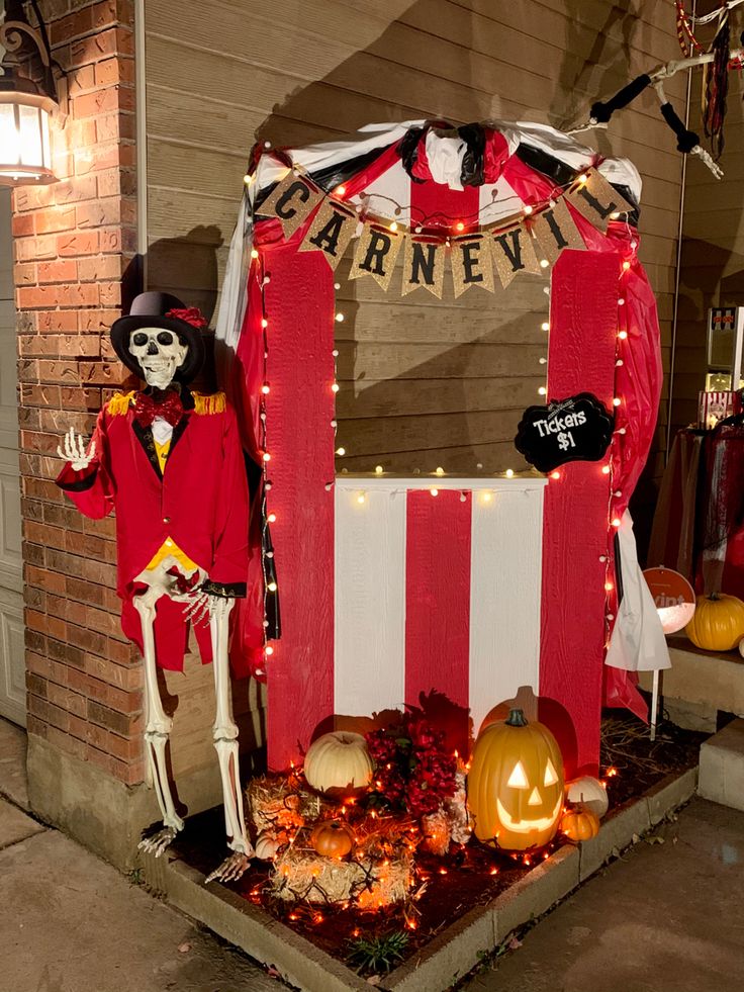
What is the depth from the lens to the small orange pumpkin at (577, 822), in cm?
326.6
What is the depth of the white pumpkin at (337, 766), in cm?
320.7
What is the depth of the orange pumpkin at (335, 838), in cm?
290.8
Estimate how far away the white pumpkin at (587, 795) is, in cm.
341.6
